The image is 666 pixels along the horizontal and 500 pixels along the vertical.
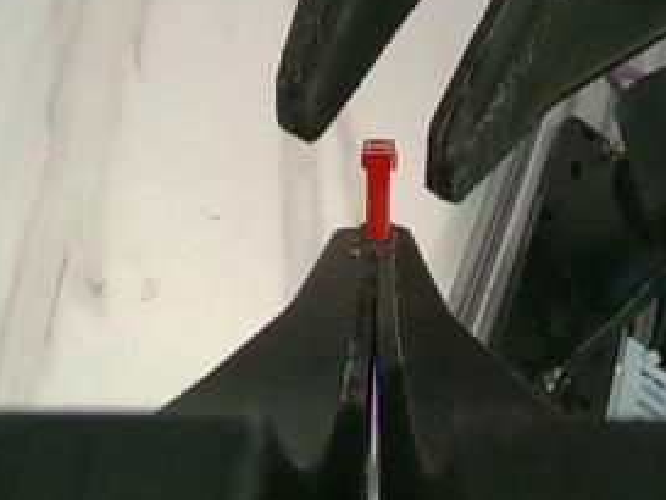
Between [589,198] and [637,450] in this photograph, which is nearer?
[637,450]

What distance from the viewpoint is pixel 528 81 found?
135mm

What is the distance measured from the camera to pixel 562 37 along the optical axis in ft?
0.46

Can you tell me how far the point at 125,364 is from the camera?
38.7 centimetres

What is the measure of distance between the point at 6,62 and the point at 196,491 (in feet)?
1.37

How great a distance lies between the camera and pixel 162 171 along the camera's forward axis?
17.01 inches

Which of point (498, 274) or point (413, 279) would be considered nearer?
point (413, 279)

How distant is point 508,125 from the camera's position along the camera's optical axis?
13.7 cm

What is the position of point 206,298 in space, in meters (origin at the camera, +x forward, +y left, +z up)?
(0.415, 0.054, -0.020)

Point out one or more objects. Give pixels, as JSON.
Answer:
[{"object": "small red fuse", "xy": [376, 191]}]

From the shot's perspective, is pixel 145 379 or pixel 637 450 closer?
pixel 637 450

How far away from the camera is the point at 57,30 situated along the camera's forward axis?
1.434 ft

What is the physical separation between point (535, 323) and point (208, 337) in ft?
0.57

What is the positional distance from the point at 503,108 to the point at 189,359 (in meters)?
0.29

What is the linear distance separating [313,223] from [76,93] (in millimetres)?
124

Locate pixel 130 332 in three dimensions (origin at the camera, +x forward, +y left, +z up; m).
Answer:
(0.393, 0.081, -0.032)

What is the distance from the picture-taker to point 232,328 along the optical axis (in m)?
0.42

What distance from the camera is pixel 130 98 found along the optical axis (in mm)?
441
